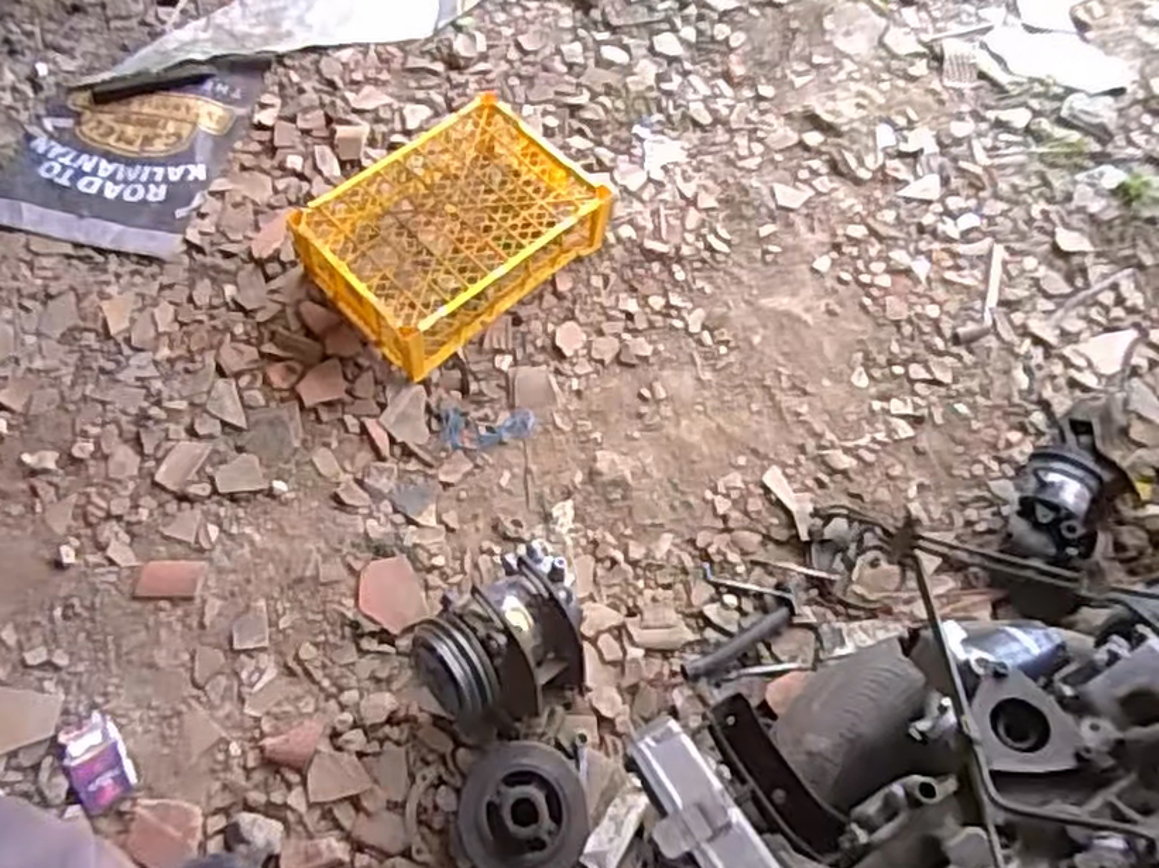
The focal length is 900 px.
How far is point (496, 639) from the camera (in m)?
1.08
